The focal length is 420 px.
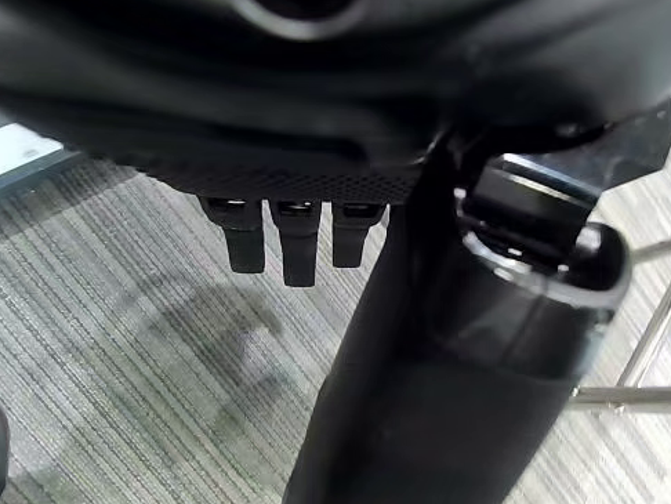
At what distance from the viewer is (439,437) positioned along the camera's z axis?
0.209 feet

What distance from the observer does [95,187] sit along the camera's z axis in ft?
1.803

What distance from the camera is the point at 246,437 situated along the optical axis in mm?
531

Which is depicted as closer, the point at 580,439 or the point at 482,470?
the point at 482,470

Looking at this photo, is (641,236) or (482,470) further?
(641,236)

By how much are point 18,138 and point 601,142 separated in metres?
0.481

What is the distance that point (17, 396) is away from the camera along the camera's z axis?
458 mm

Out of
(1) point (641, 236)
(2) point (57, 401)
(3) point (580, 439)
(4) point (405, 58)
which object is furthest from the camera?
(1) point (641, 236)

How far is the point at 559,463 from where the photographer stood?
701mm

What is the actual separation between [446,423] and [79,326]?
0.544 meters

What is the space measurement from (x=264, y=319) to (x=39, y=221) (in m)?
0.295

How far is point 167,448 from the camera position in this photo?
1.629ft

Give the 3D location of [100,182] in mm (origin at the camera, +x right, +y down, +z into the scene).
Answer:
(-303, -87, 553)

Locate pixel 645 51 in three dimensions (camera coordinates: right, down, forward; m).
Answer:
(0.038, -0.024, 0.051)

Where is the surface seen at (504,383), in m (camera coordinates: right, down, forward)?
(0.024, 0.019, 0.058)

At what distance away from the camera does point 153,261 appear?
54.9cm

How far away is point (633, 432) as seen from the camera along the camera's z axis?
0.791 metres

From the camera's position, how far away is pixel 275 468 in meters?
0.535

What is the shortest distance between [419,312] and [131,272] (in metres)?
0.546

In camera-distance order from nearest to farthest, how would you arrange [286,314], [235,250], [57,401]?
[235,250] < [57,401] < [286,314]

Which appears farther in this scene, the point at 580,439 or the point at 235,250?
the point at 580,439
